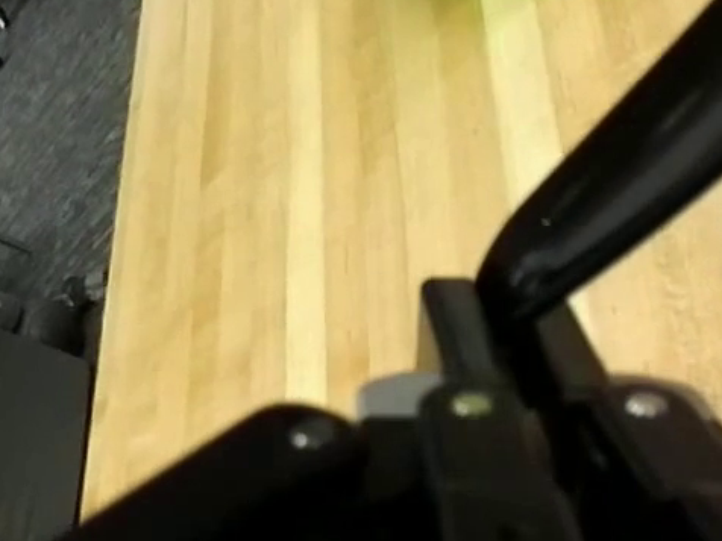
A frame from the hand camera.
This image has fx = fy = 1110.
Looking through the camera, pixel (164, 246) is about 636 millimeters away.
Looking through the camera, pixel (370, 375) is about 450 millimeters away.
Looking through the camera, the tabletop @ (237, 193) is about 591 millimeters away.
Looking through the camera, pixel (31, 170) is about 3963 millimeters away.
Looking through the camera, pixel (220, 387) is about 534 millimeters away.
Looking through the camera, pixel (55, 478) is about 2727 millimeters away.
